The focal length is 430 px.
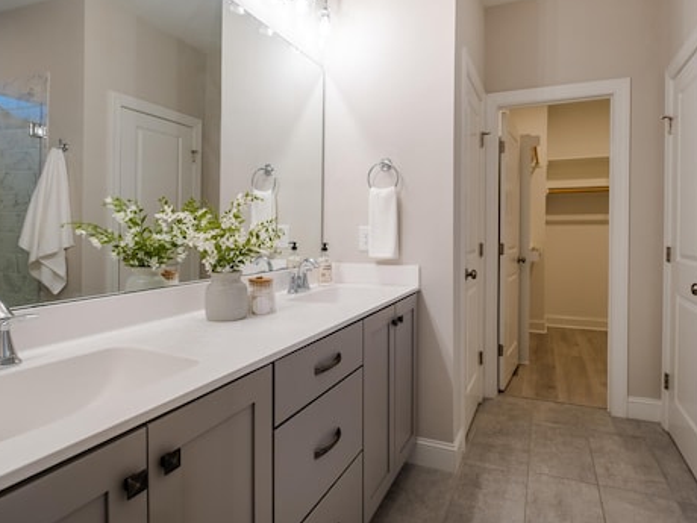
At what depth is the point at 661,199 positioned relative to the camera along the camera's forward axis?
2477mm

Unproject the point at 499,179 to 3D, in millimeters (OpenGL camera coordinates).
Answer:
(1037, 563, -2871)

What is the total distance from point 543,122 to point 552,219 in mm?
1308

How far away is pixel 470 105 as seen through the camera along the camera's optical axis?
7.88 feet

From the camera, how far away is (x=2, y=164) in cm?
102

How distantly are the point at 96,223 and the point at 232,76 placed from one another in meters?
0.86

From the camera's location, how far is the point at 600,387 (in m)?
3.13

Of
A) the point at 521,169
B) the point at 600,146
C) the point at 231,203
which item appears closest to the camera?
the point at 231,203

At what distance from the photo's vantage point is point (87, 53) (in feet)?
3.93

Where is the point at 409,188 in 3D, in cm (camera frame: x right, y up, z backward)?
(31, 37, -213)

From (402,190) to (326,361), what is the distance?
114 cm

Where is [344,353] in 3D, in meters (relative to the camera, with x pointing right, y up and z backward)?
(-0.01, -0.29, -1.39)

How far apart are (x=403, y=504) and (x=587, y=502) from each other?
79cm

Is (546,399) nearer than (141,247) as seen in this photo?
No

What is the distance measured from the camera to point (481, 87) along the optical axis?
8.84 feet

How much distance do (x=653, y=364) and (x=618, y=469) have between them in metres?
0.83

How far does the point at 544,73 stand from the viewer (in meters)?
2.73

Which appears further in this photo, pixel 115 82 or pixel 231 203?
pixel 231 203

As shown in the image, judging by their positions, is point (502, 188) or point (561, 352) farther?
point (561, 352)

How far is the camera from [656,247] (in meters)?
2.52

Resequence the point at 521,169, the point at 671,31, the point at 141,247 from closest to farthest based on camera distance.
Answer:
the point at 141,247
the point at 671,31
the point at 521,169

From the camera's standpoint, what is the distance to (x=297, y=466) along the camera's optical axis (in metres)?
1.15

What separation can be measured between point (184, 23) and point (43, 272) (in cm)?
98
